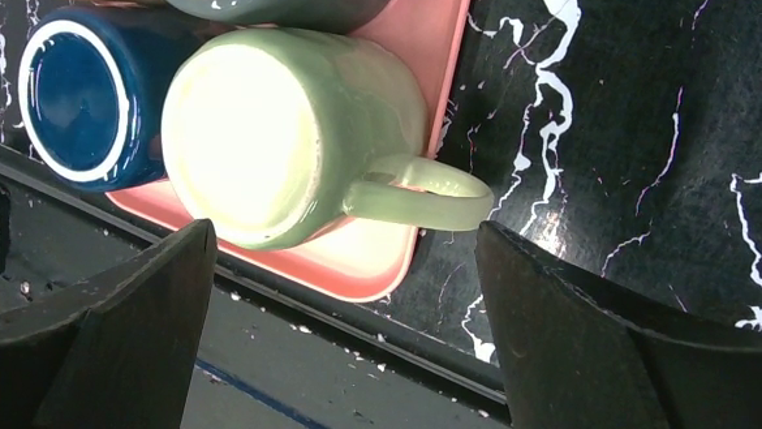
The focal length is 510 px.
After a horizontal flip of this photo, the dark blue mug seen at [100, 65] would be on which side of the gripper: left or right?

right

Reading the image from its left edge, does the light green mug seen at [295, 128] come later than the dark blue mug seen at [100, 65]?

yes

